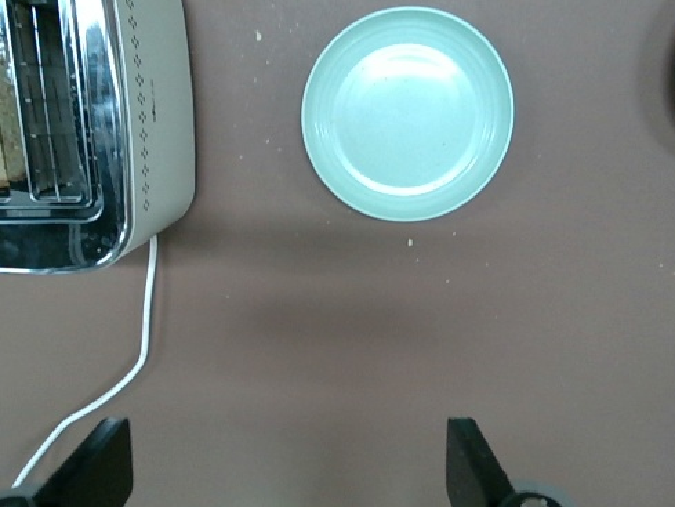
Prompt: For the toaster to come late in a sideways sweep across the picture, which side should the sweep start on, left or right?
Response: right

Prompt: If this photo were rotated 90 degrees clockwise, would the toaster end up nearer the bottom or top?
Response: top

